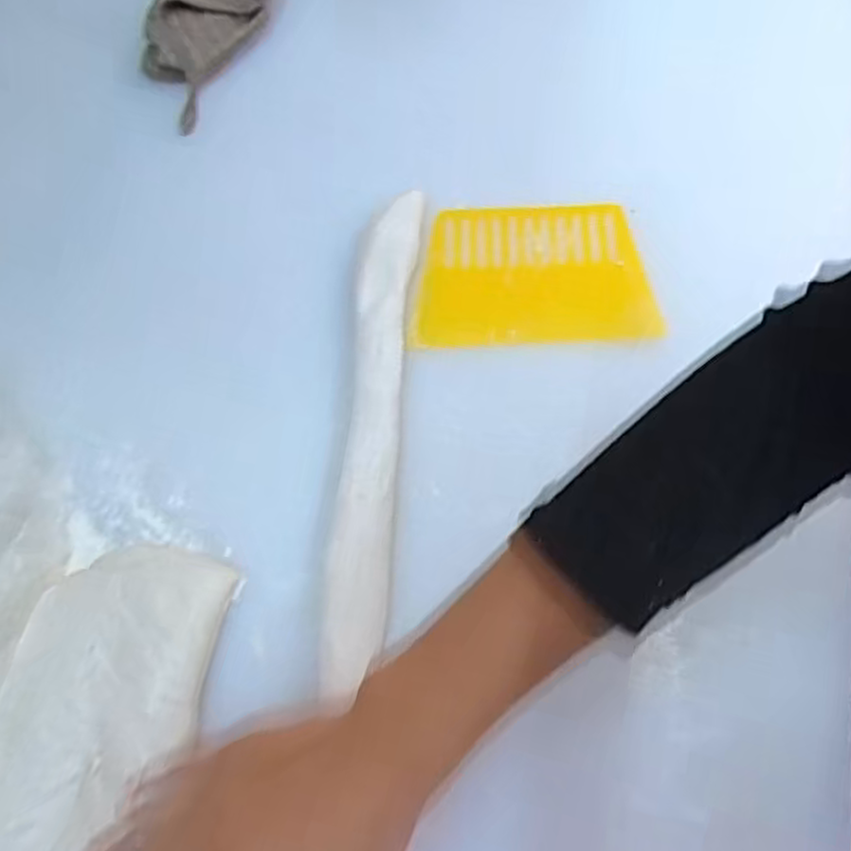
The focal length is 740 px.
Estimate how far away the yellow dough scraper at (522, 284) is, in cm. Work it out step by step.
Opposite edges: (409, 329), (664, 319)
True span: about 16.5 cm
Apparent span = sqrt((664 - 409)^2 + (329 - 319)^2) = 255 px
Depth = focal length * true span / apparent span = 740 * 16.5 / 255 = 47.9 cm
